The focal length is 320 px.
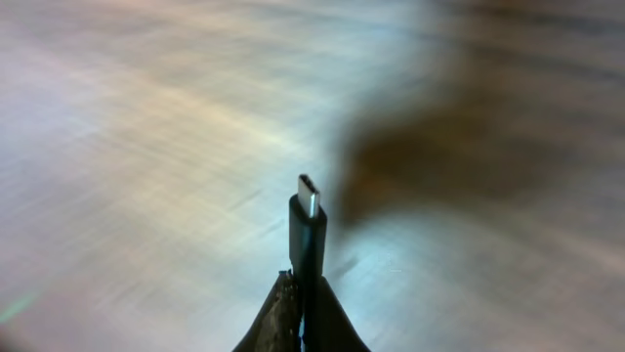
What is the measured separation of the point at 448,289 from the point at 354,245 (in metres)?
0.04

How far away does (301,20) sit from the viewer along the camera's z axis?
0.09 meters

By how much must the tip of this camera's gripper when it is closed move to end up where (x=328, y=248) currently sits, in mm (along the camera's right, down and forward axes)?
(8, -6, 28)

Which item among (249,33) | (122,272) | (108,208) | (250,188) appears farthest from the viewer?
(122,272)

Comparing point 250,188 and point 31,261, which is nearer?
point 250,188

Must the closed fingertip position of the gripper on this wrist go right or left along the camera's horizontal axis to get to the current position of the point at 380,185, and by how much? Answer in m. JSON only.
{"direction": "right", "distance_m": 0.023}

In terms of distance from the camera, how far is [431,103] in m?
0.09

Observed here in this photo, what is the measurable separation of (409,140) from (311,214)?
0.04 meters

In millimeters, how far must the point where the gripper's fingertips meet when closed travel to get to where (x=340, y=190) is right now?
34

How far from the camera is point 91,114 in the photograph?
0.451ft

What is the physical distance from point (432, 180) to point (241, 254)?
9.0cm

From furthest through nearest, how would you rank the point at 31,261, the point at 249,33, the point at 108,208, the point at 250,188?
the point at 31,261 → the point at 108,208 → the point at 250,188 → the point at 249,33

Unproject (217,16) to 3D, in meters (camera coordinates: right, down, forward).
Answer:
(-0.028, -0.048, 0.095)

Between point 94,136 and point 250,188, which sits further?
point 94,136

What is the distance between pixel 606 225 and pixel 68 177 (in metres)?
0.22

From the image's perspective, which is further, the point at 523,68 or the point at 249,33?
the point at 249,33

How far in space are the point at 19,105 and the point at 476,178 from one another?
203 millimetres

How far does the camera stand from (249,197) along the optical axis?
0.411 feet

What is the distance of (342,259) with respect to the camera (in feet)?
0.40

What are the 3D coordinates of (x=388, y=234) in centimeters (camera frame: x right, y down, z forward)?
(2.7, 2.1, 11.0)

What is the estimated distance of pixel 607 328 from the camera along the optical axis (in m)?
0.10

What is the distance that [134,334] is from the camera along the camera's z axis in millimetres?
235

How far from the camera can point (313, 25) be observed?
8.7 centimetres

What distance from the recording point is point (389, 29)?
8.0 centimetres

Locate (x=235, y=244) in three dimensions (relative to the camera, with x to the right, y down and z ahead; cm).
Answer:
(-3.3, 3.2, 14.2)

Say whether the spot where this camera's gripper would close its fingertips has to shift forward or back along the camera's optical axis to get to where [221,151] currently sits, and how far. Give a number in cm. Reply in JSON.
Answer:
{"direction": "forward", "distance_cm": 2.5}

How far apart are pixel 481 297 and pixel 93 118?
0.561 feet
